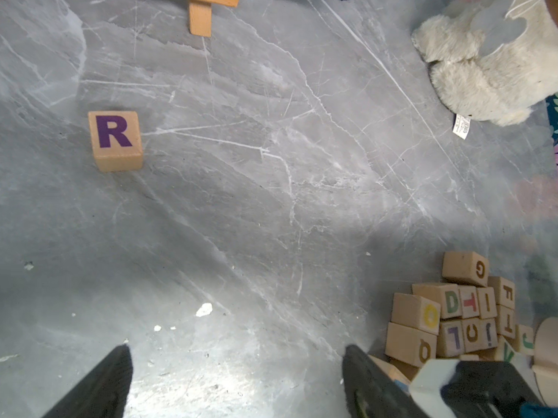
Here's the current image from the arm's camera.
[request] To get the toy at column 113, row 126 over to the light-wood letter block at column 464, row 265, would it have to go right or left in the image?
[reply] right
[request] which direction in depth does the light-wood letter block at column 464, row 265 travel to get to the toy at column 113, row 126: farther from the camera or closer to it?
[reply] closer
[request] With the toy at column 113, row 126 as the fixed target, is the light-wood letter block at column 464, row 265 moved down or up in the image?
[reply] up
